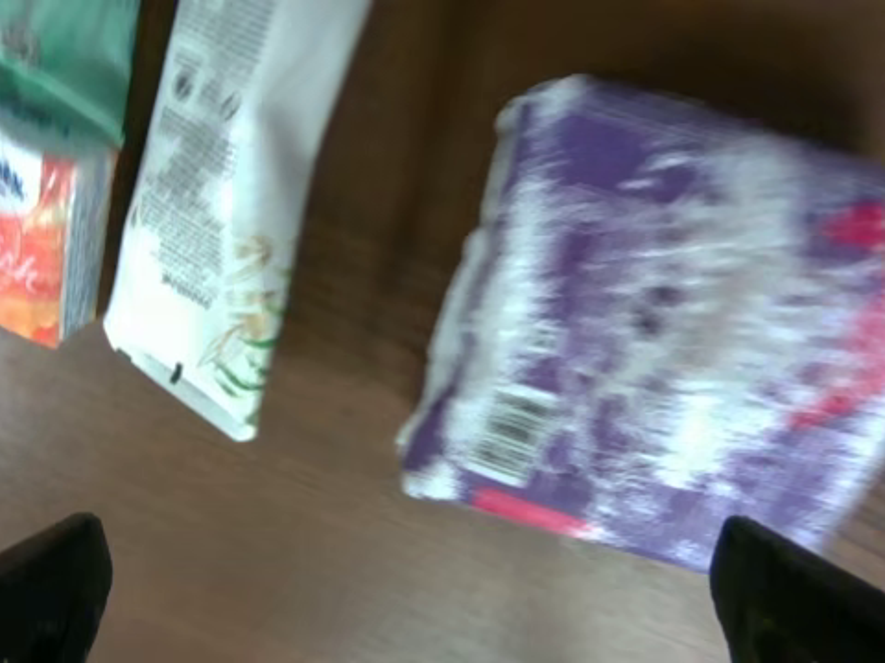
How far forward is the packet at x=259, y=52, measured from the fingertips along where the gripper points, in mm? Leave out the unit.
89
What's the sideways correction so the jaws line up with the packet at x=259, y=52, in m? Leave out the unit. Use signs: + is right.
-0.036
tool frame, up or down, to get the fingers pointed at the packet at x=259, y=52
up
